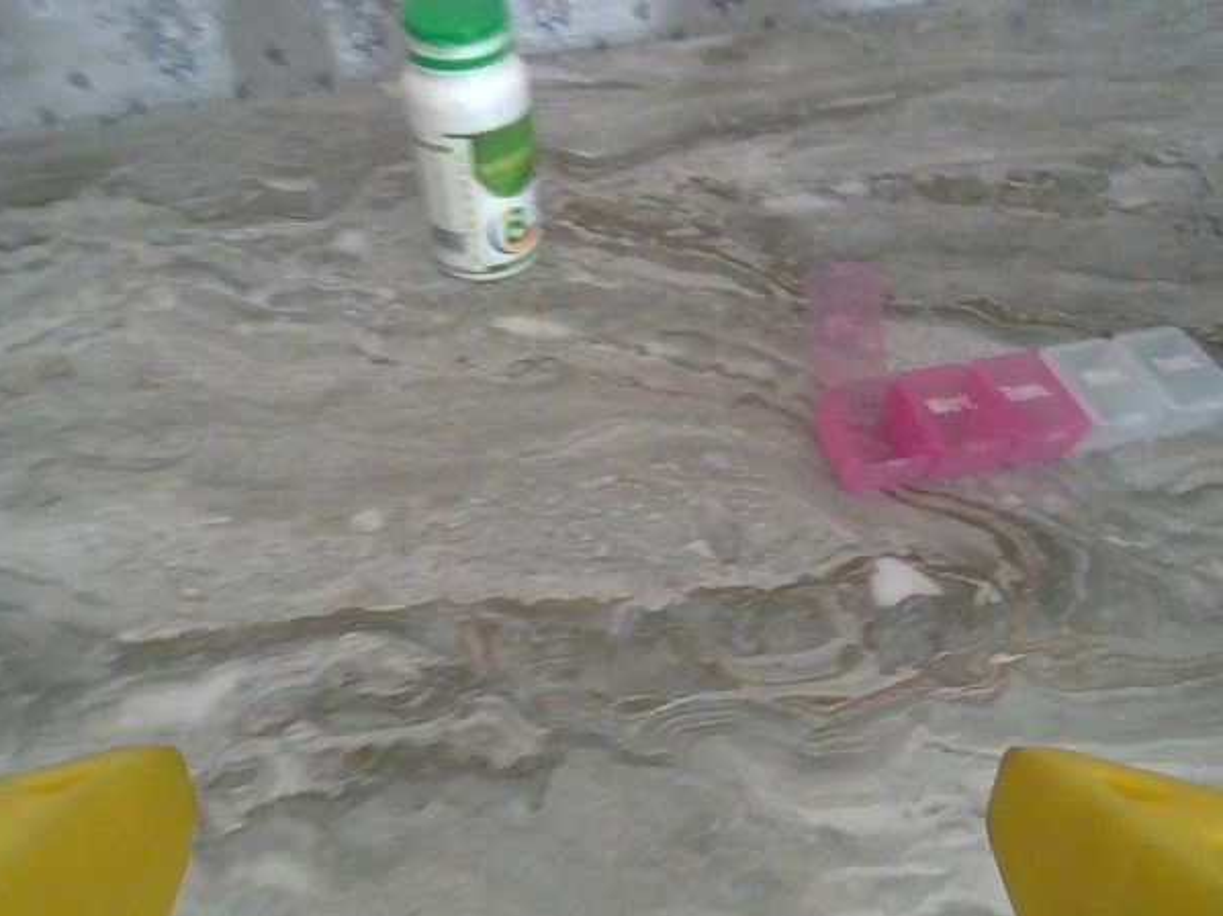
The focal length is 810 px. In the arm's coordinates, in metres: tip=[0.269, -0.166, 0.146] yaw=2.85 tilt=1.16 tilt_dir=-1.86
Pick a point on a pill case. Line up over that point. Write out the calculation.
Pill case: pixel (980, 409)
Where the gripper would land: below the image
Error right in the image ≈ 0.135 m
Error up in the image ≈ 0.167 m
Image right, in the arm's axes = (cos(yaw), sin(yaw)) = (cos(2.85), sin(2.85)) = (-0.958, 0.287)
Image up, in the arm's axes = (-sin(yaw), cos(yaw)) = (-0.287, -0.958)
Move = error right × image right + error up × image up = 0.135 × (-0.958, 0.287) + 0.167 × (-0.287, -0.958) = (-0.177, -0.121) m
Goal = tip + move = (0.269, -0.166) + (-0.177, -0.121) = (0.092, -0.287) m
Length of the move = √((-0.177)² + (-0.121)²) = 0.214 m
Already lined up (within 0.02 m)? 0.214 ≥ 0.02, so no
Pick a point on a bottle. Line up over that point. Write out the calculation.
Bottle: pixel (471, 138)
Where the gripper would land: below the image
Error right in the image ≈ -0.045 m
Error up in the image ≈ 0.271 m
Image right, in the arm's axes = (cos(yaw), sin(yaw)) = (cos(2.85), sin(2.85)) = (-0.958, 0.287)
Image up, in the arm's axes = (-sin(yaw), cos(yaw)) = (-0.287, -0.958)
Move = error right × image right + error up × image up = -0.045 × (-0.958, 0.287) + 0.271 × (-0.287, -0.958) = (-0.035, -0.273) m
Goal = tip + move = (0.269, -0.166) + (-0.035, -0.273) = (0.234, -0.439) m
Length of the move = √((-0.035)² + (-0.273)²) = 0.275 m
Already lined up (within 0.02 m)? 0.275 ≥ 0.02, so no
